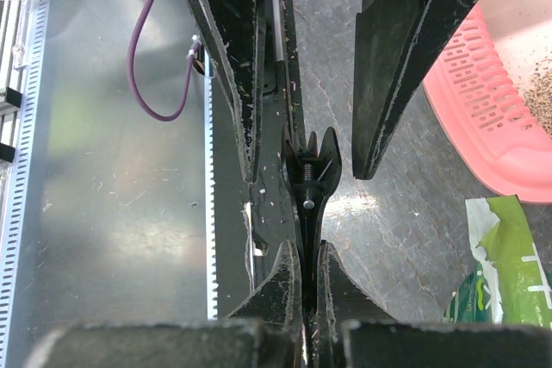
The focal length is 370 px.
<question>how far till the fingertips are even with the torn green foil bag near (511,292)
1. 3 centimeters 2. 2 centimeters 3. 4 centimeters</question>
<answer>2. 2 centimeters</answer>
<question>With respect to the gripper, is the torn green foil bag located on the left or on the right?
1. left 2. right</question>
<answer>2. right</answer>
